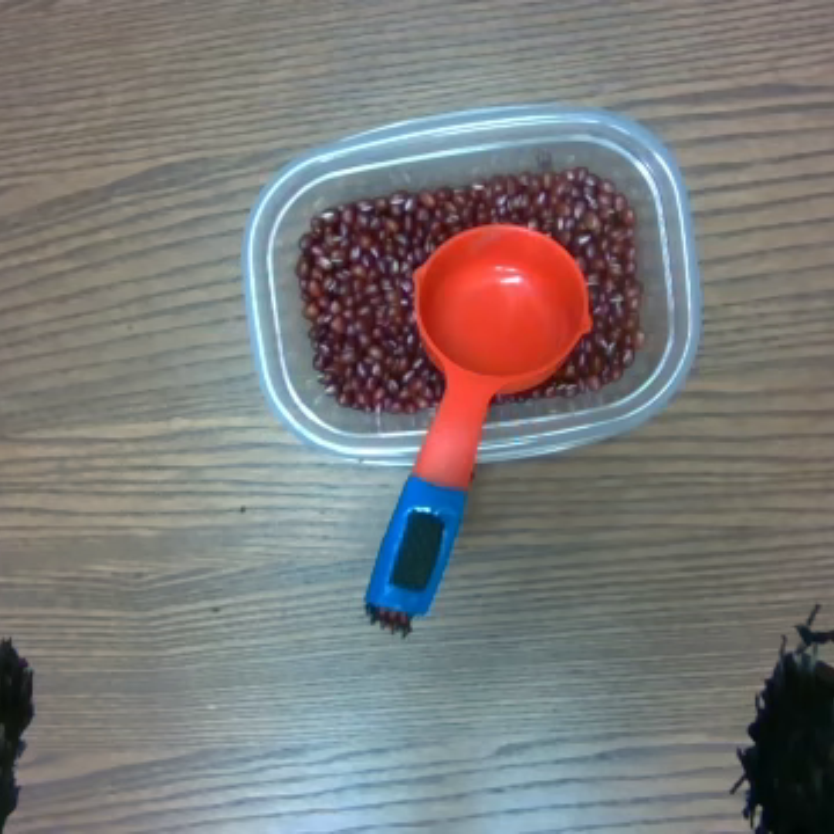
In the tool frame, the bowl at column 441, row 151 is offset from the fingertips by 1 cm to the right, 4 cm up and 21 cm forward.
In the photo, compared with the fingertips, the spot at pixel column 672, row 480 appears higher.
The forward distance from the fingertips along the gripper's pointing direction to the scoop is 21 cm.
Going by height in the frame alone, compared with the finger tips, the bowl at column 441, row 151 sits higher.
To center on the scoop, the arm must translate right.
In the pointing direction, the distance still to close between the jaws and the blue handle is 14 cm.
